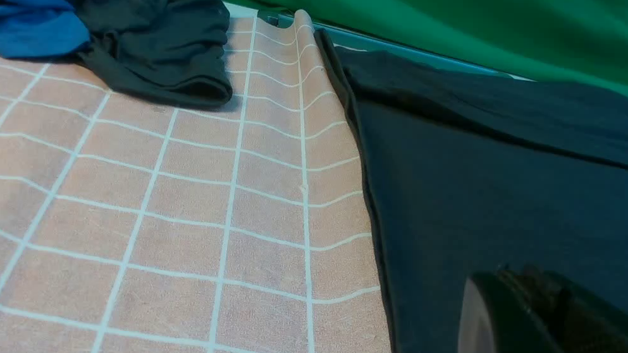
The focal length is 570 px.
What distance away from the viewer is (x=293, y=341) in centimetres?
28.1

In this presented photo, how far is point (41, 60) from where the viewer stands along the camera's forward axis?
1.377 ft

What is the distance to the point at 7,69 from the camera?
0.40 m

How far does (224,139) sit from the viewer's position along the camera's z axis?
405 mm

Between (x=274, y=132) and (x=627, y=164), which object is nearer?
(x=274, y=132)

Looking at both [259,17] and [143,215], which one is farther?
[259,17]

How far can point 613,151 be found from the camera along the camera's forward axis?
1.872 ft

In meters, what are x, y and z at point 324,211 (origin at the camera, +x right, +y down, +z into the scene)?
(0.007, 0.023, 0.370)

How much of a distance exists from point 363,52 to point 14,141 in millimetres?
362

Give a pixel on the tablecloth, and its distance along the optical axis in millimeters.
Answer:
(107, 221), 308 millimeters

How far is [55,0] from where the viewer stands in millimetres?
437

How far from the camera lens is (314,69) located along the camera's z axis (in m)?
0.51

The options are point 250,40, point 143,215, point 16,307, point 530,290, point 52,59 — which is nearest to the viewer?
point 530,290

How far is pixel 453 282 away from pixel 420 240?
37 mm

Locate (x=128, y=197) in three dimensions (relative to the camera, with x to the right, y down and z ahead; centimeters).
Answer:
(-10.7, 1.2, 32.8)

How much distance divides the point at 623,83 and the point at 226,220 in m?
0.59

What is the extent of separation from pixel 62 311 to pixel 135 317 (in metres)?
0.03

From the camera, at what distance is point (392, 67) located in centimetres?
57.4
